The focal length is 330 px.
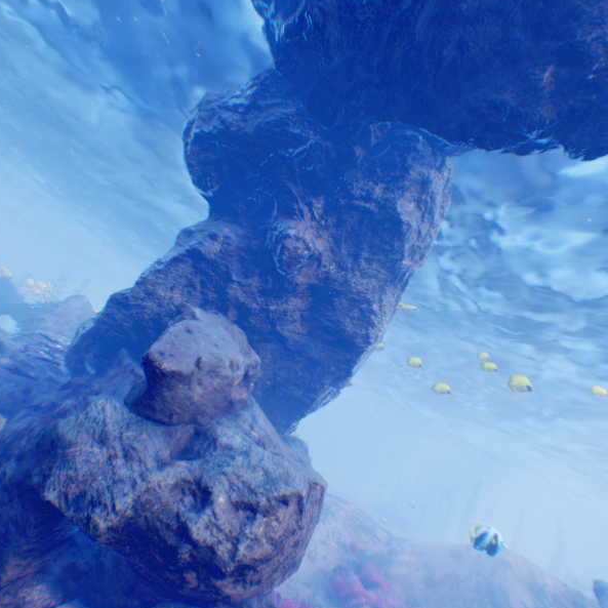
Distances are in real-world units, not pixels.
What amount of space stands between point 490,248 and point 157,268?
450 inches

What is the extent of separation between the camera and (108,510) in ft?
13.6

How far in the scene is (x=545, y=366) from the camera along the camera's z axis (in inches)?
708

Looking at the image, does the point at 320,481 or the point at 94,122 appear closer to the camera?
the point at 320,481

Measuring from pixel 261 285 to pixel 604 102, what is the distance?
6881 mm

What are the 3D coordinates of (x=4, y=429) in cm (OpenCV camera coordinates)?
(-474, 198, 535)

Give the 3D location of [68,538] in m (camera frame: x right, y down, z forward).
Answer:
(-3.46, 3.45, 4.93)

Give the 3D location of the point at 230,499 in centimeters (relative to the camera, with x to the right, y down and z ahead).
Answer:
(-106, 283, 478)

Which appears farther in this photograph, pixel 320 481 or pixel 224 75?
pixel 224 75

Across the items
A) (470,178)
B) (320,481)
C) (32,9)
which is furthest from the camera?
(32,9)

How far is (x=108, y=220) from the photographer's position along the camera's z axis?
97.0 feet

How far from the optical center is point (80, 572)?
5170 mm

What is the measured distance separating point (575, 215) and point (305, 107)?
859cm

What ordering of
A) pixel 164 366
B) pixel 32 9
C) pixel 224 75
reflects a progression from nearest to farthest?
pixel 164 366 < pixel 224 75 < pixel 32 9

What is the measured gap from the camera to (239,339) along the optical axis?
25.6 ft

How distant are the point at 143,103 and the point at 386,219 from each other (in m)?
12.0

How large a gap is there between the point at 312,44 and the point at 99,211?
28.6 m

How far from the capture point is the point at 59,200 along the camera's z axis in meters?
30.5

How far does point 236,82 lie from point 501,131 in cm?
890

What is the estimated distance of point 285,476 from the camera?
5.57 meters

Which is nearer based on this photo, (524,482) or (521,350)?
(521,350)

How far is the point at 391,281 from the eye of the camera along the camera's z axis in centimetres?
959

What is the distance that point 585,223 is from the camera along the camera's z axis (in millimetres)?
9582
